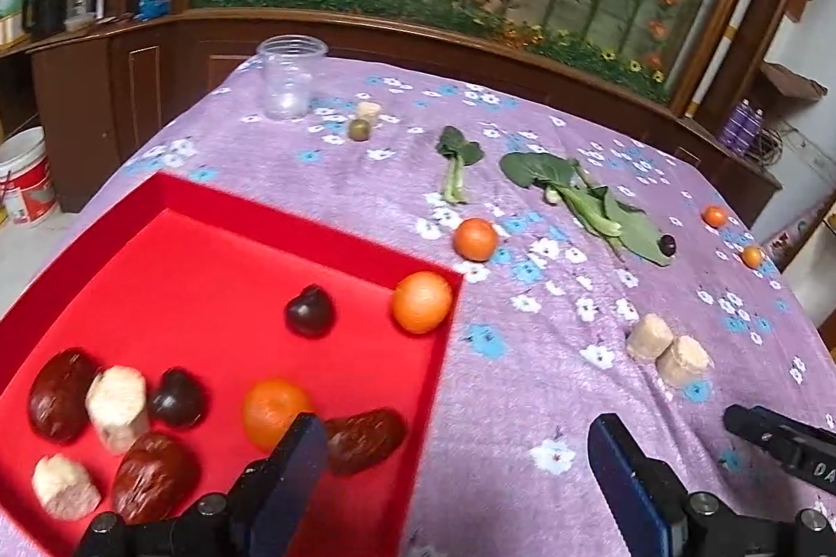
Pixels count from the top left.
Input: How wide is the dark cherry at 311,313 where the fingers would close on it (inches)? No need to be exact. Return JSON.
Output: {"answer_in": 1}
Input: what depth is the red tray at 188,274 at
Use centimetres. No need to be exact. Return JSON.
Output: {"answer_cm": 22}
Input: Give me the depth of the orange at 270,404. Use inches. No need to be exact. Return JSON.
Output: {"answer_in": 6}
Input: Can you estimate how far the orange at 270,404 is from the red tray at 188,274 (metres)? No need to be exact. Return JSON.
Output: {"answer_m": 0.12}
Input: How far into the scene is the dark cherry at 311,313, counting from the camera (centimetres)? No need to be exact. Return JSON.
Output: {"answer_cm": 21}
